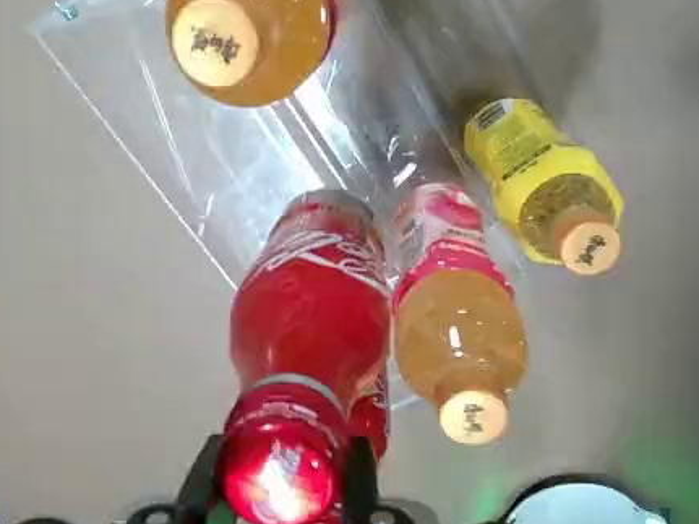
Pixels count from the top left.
[request] Given the point at column 615, row 323 and the red cola @ column 313, row 289, return the one closer to the camera.
[1] the point at column 615, row 323 [2] the red cola @ column 313, row 289
[reply] 2
[request] Quick one: the point at column 600, row 427 or the point at column 320, row 445, which is farther out from the camera?
[1] the point at column 320, row 445 [2] the point at column 600, row 427
[reply] 2
[request] I wonder if the point at column 555, row 317 is further away from the camera than the point at column 31, row 474.
[1] No [2] Yes
[reply] 1
[request] Using depth, how far is the red cola @ column 313, row 289 from the point at column 31, row 474?
[1] 44.8 centimeters [2] 29.6 centimeters [3] 19.5 centimeters [4] 67.9 centimeters
[reply] 4
